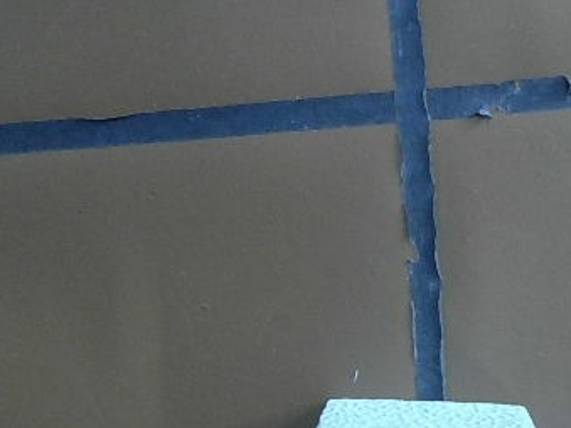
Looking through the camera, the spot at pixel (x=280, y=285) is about 24.3 centimetres away.
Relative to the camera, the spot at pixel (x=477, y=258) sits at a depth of 23.4 centimetres.
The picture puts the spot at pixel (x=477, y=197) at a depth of 23.4 centimetres.
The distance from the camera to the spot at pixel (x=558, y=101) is 23.0 centimetres.
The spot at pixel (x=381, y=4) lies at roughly 23.8 centimetres from the camera.
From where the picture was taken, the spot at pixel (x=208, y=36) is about 24.7 centimetres away.
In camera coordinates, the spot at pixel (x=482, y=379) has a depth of 23.3 centimetres.
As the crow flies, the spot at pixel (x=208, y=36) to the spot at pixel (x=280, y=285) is 8.1 centimetres.
